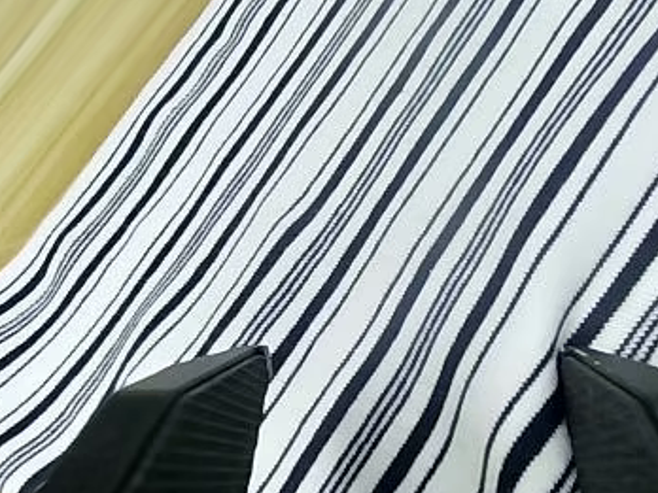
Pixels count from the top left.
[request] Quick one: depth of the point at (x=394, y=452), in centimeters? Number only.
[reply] 10.9
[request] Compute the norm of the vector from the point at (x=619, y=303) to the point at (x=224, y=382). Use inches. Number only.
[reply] 2.7
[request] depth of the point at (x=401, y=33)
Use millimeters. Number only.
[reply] 165
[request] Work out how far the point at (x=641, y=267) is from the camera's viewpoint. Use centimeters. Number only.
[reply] 9.6
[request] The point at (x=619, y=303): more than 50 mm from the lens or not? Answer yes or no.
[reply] Yes.
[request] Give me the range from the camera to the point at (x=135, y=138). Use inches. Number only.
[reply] 8.2
